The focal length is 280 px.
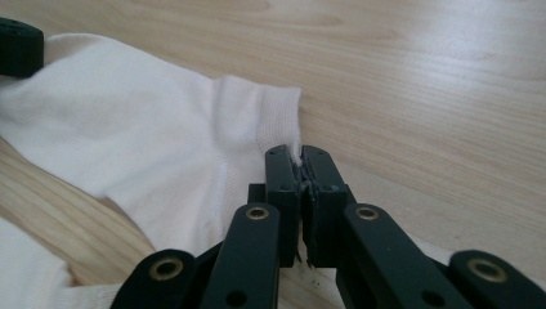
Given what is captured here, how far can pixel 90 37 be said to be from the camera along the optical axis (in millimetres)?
162

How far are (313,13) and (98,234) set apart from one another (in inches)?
6.76

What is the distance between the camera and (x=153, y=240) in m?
0.10

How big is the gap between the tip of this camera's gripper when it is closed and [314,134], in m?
0.03

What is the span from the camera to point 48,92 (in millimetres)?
136

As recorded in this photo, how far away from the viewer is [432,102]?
13.7 centimetres

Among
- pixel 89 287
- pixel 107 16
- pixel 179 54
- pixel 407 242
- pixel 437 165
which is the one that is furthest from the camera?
pixel 107 16

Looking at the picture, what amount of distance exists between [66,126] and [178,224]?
8.5 centimetres

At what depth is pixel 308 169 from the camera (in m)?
0.09

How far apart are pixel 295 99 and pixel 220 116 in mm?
35

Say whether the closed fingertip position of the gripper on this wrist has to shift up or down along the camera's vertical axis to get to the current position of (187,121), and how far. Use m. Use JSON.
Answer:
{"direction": "up", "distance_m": 0.022}

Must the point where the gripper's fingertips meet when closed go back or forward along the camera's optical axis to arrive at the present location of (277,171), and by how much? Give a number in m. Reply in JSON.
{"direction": "back", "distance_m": 0.026}

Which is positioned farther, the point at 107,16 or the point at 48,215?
the point at 107,16

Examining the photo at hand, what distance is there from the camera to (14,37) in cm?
13.7

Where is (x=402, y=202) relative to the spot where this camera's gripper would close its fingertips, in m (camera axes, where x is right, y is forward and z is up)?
(0.044, 0.001, -0.013)

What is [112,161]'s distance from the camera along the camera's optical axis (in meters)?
0.12

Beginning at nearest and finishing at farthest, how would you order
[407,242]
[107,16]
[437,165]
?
[407,242] < [437,165] < [107,16]

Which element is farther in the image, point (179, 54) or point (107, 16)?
point (107, 16)

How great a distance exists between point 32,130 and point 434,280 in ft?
0.58

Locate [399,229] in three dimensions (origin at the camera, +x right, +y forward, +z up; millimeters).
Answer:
(29, 64, -18)

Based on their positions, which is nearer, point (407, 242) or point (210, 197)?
point (407, 242)

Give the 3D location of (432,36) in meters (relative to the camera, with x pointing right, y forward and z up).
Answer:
(0.092, 0.160, 0.068)

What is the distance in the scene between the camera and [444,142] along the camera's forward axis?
0.413 feet

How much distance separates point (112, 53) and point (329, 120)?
0.13m

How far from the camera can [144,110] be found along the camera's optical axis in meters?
0.14

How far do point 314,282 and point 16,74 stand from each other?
0.17 m

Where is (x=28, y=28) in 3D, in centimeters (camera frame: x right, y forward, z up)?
(-12.7, 14.6, 6.5)
